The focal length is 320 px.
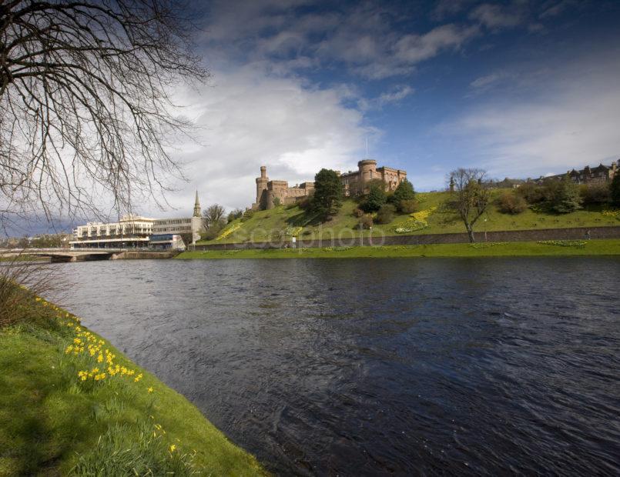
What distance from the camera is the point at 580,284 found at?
20.4 m

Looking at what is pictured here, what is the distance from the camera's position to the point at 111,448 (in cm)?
346

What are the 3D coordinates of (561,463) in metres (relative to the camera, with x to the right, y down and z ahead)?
(4.31, 3.86, 5.48)

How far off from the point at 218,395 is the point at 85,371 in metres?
3.76

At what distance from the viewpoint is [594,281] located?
68.6 feet

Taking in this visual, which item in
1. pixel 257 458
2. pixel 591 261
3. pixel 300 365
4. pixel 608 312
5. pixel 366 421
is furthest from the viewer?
pixel 591 261

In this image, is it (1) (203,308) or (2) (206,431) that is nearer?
(2) (206,431)

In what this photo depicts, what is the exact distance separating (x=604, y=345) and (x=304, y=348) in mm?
9703

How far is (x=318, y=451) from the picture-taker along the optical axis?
5.92 metres

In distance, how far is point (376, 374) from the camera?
9102mm

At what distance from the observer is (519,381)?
8.26m

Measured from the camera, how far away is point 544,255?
135 ft

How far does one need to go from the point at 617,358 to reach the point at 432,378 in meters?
5.67

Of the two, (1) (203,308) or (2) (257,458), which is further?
(1) (203,308)

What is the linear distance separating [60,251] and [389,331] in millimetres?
91456

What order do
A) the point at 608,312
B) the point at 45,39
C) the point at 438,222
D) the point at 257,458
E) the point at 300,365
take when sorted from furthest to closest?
the point at 438,222 > the point at 608,312 > the point at 300,365 > the point at 257,458 > the point at 45,39

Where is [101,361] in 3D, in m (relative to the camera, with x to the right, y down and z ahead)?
(-3.92, 2.31, 6.01)

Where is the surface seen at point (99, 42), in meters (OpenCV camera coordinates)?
(-3.40, -3.17, 5.17)

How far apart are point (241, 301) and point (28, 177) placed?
54.5ft

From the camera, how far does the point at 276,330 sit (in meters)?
13.8

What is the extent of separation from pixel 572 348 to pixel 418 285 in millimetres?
12947

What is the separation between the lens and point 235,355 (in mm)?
11070
